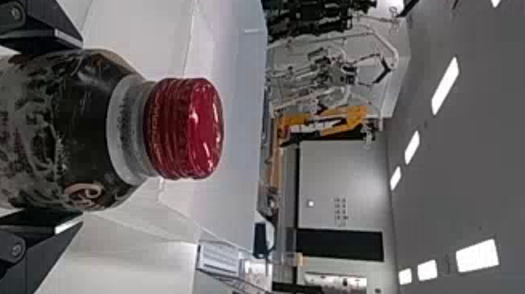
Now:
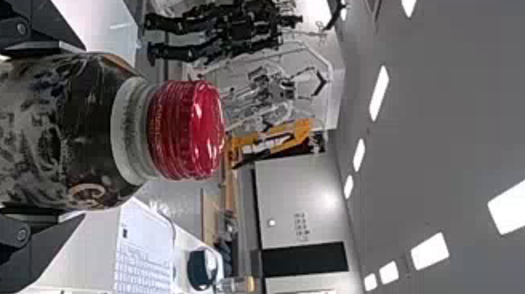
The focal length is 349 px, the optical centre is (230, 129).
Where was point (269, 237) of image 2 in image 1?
[306, 217]
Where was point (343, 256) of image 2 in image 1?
[380, 246]
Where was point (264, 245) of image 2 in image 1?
[301, 224]
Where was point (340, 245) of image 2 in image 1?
[378, 235]
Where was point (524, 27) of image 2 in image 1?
out of view
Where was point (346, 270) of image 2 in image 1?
[381, 261]
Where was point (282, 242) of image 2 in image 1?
[319, 223]
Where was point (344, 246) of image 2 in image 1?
[382, 237]
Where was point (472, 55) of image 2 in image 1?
out of view
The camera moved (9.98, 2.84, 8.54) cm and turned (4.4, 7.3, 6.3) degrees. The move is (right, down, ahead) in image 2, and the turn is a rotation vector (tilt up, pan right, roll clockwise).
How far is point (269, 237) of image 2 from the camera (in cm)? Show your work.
Match in image 1: (306, 217)
Lens distortion: small
Without the rotation = (306, 217) rotated by (-4.4, -7.3, -6.3) degrees = (272, 237)
Parallax in x = 272 - 269 = 3 px, too small to triangulate
Depth by eye ≈ 741.9 cm
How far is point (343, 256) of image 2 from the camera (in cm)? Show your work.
Match in image 1: (380, 246)
Lens distortion: small
Without the rotation = (380, 246) rotated by (-4.4, -7.3, -6.3) degrees = (346, 256)
Parallax in x = 346 - 343 = 3 px, too small to triangulate
Depth by eye ≈ 714.8 cm
